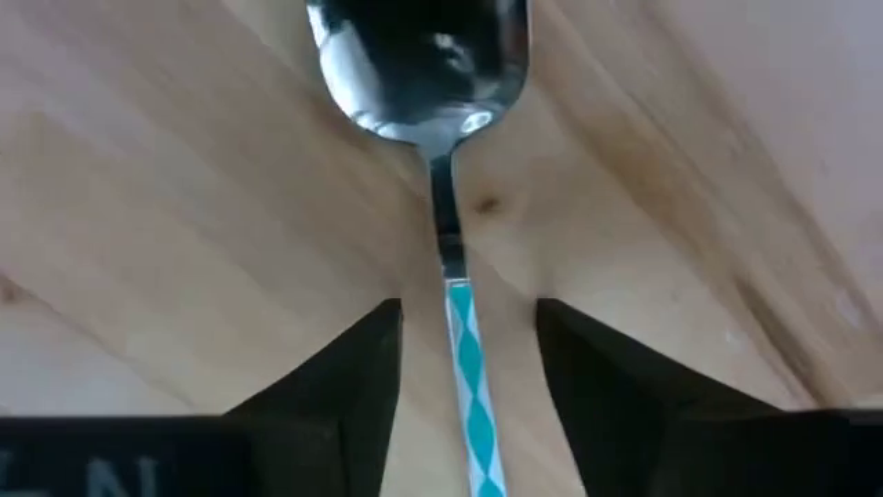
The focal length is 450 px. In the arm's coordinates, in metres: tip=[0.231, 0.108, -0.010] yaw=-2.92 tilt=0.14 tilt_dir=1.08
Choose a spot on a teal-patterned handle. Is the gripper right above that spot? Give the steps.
Teal-patterned handle: at (473, 395)
Spot straight below the gripper: (481, 320)
Gap right in the picture ≈ -0.001 m
Gap up in the picture ≈ -0.019 m
Picture right, in the arm's axes = (cos(yaw), sin(yaw)) = (cos(-2.92), sin(-2.92)) = (-0.976, -0.220)
Picture up, in the arm's axes = (-sin(yaw), cos(yaw)) = (0.220, -0.976)
Move = gap right · picture right + gap up · picture up = -0.001 · (-0.976, -0.220) + (-0.019) · (0.220, -0.976) = (-0.003, 0.019) m
Goal = tip + move = (0.231, 0.108) + (-0.003, 0.019) = (0.228, 0.127) m
Distance to move = √((-0.003)² + 0.019²) = 0.019 m
Lined up (within 0.02 m)? 0.019 < 0.02, so yes
